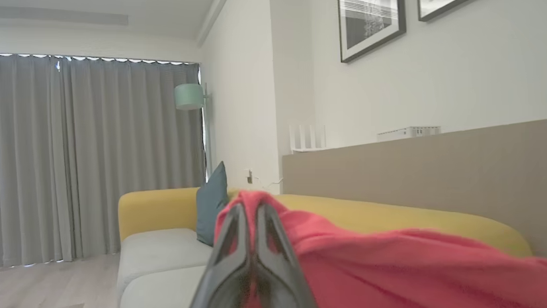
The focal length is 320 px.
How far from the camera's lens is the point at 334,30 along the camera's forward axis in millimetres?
1946

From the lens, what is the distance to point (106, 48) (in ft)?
11.273

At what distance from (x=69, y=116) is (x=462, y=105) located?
136.45 inches

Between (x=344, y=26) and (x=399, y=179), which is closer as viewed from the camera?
(x=399, y=179)

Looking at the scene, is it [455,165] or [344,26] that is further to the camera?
[344,26]

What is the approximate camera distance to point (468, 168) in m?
0.904

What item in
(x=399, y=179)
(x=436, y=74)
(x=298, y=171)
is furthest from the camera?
(x=298, y=171)

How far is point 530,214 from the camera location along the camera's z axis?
0.765 metres

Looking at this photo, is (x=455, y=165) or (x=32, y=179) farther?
(x=32, y=179)

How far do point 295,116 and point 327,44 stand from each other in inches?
17.82

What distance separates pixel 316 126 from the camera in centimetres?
210.8

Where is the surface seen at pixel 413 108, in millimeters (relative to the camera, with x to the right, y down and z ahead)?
(591, -187, 1432)

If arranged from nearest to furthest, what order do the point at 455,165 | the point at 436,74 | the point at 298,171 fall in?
the point at 455,165 < the point at 436,74 < the point at 298,171

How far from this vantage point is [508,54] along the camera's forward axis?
109.3 cm

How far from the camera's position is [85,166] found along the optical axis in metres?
3.259

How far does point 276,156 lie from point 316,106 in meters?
0.418

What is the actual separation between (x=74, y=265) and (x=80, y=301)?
1.064 metres

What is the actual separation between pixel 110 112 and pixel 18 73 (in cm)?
94.1

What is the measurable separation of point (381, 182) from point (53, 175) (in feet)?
10.679

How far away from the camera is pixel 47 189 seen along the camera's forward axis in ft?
10.132

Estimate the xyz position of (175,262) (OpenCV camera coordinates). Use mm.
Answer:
(-500, 555, 1577)

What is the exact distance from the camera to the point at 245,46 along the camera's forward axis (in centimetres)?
247.9

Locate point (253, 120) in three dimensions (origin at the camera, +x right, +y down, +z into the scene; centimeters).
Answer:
(-14.7, -24.1, 237.4)
